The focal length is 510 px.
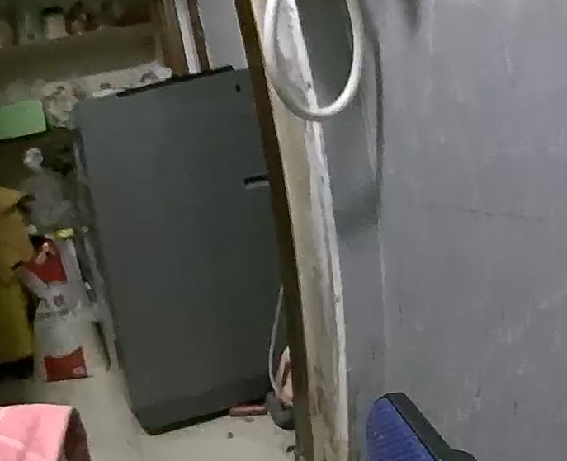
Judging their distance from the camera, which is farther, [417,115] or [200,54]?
[200,54]

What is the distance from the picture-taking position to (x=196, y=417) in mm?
1254

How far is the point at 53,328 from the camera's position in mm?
1563

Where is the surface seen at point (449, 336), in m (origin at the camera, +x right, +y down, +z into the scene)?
(0.268, 0.159, 0.761)

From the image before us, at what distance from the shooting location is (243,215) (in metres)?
1.23

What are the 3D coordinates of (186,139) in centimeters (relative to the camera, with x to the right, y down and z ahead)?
(-22.1, -21.3, 116.1)

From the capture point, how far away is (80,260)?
5.306 feet

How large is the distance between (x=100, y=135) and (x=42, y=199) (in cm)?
72.2

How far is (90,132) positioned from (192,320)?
1.666 feet

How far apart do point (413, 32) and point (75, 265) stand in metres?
1.35

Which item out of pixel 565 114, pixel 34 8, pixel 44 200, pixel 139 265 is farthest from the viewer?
pixel 34 8

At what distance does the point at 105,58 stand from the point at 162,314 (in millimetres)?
1263

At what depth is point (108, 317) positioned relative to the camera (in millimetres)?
1328

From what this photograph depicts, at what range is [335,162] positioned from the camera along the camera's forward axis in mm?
877

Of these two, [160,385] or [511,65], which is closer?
[511,65]

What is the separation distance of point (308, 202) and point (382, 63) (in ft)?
0.89

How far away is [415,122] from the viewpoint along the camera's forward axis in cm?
74.8

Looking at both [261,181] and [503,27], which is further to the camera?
[261,181]

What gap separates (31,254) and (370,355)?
1.21m

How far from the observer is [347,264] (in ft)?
2.97

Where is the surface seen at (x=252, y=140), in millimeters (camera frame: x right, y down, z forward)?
(-73, -220, 1236)

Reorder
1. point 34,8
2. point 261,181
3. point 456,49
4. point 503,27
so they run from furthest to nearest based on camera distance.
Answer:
point 34,8 > point 261,181 > point 456,49 > point 503,27

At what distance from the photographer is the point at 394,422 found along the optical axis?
107mm
